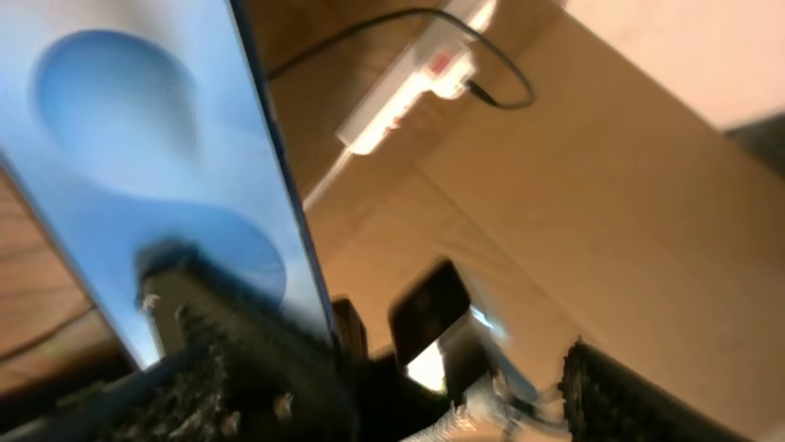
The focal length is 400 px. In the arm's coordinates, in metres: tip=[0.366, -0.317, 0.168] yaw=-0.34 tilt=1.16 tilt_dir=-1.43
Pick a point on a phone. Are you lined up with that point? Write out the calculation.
Phone: pixel (142, 158)
Where the gripper would land if lowered straight down: (123, 97)
Gap right in the image ≈ -0.011 m (as if seen from straight overhead; perspective puts the point's pixel right of the landing spot)
Gap up in the image ≈ -0.011 m
Image right, in the arm's axes = (cos(yaw), sin(yaw)) = (cos(-0.34), sin(-0.34)) = (0.943, -0.333)
Image up, in the arm's axes = (-sin(yaw), cos(yaw)) = (0.333, 0.943)
Move = gap right × image right + gap up × image up = -0.011 × (0.943, -0.333) + (-0.011) × (0.333, 0.943) = (-0.014, -0.007) m
Target = tip + move = (0.366, -0.317) + (-0.014, -0.007) = (0.352, -0.324) m
Distance to move = √((-0.014)² + (-0.007)²) = 0.016 m
Lined up (within 0.02 m)? 0.016 < 0.02, so yes
